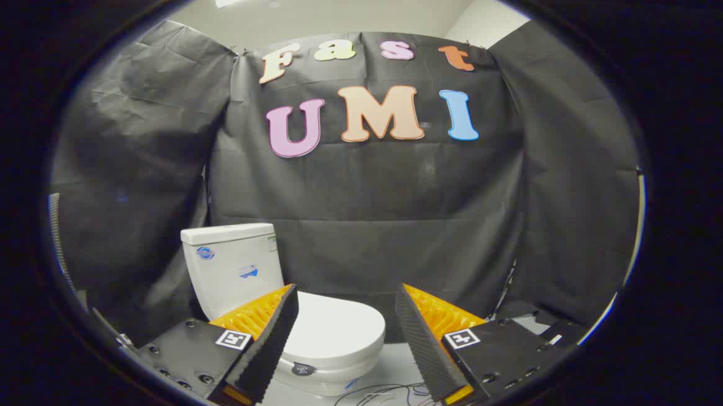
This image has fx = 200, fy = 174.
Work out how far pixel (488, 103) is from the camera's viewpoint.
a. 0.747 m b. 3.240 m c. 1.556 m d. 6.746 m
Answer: a
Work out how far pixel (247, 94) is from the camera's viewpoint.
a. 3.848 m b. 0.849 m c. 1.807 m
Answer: b
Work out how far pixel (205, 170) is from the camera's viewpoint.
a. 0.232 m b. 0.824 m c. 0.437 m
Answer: b
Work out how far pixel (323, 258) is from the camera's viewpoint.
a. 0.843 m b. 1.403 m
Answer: a
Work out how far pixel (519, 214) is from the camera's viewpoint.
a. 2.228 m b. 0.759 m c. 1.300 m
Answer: b
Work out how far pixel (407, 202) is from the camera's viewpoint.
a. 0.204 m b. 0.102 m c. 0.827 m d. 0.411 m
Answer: c
